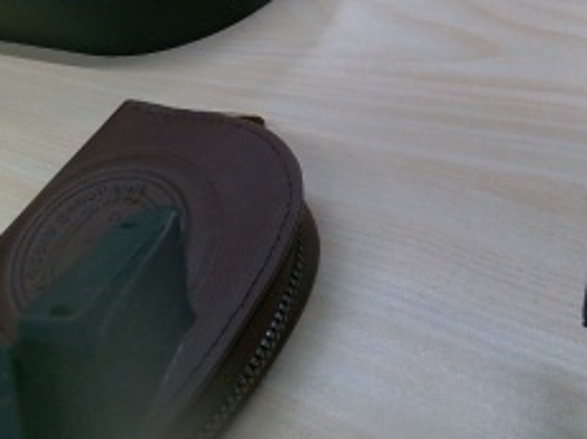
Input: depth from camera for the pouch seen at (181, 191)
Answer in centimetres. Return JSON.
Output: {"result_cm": 15}
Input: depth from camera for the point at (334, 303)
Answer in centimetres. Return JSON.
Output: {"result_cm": 15}
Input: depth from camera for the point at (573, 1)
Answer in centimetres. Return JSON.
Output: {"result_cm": 19}
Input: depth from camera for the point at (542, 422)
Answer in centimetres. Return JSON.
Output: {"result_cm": 12}
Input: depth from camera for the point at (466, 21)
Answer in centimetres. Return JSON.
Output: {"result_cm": 20}
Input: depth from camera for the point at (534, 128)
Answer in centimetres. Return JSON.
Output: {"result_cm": 16}
